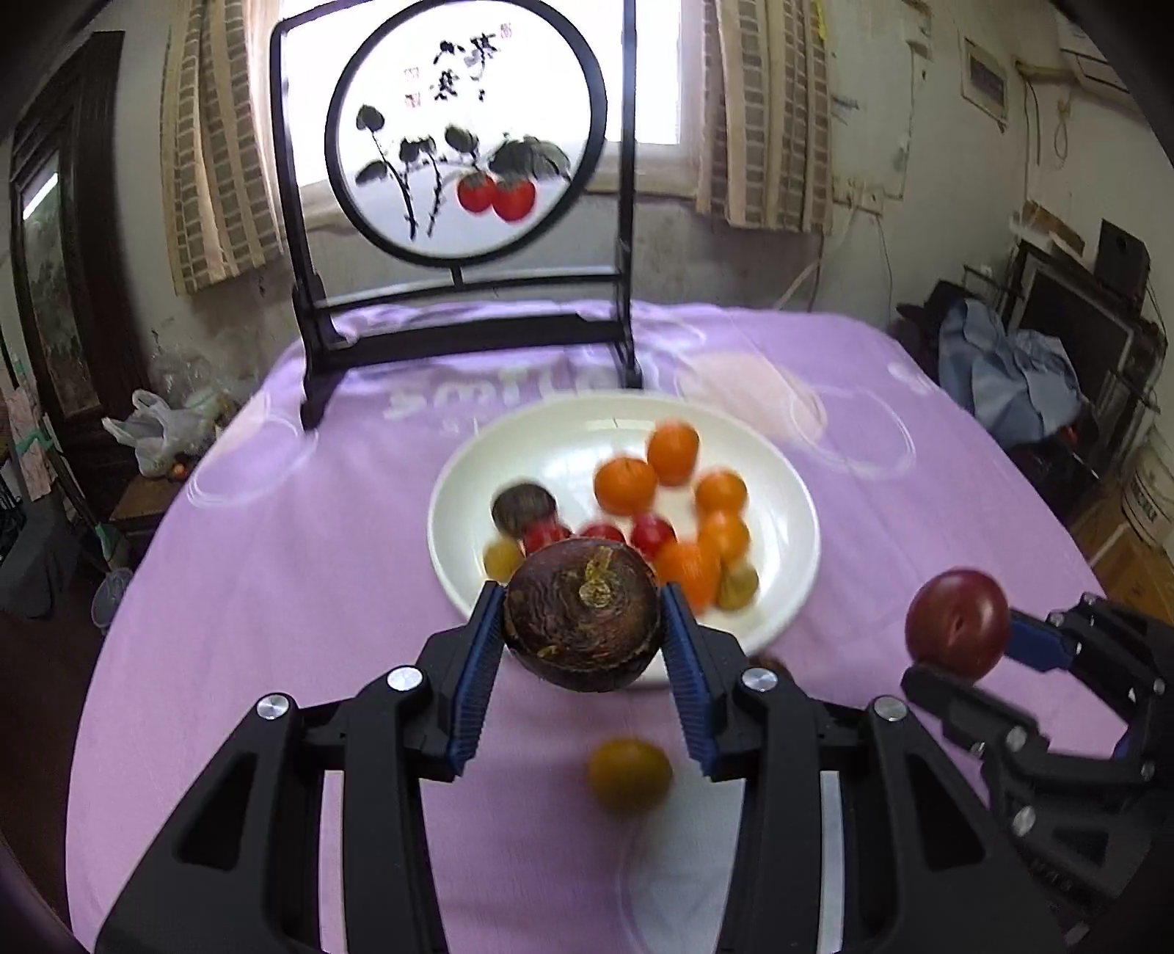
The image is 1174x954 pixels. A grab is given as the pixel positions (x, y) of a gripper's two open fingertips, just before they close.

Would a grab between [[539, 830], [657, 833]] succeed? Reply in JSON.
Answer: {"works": false, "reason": "slips"}

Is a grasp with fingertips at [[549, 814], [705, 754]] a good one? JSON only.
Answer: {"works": true}

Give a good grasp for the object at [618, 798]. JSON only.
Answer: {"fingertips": [[575, 748], [681, 806]]}

